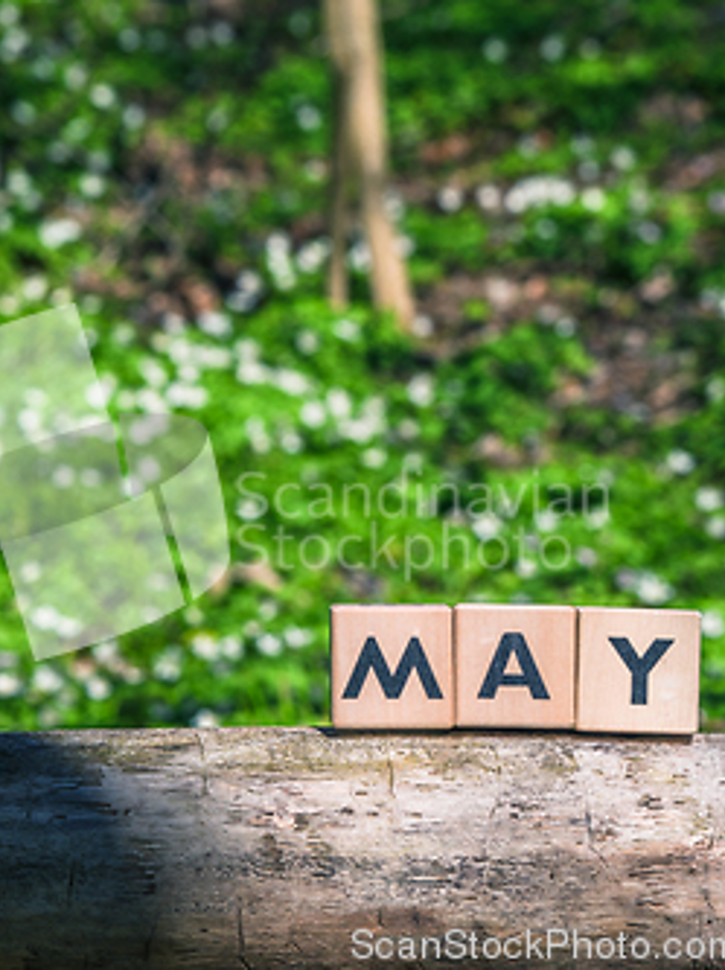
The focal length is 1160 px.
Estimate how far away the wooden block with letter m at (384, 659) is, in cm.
156.0
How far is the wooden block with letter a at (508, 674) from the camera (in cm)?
155.7
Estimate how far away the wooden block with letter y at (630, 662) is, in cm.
153.9
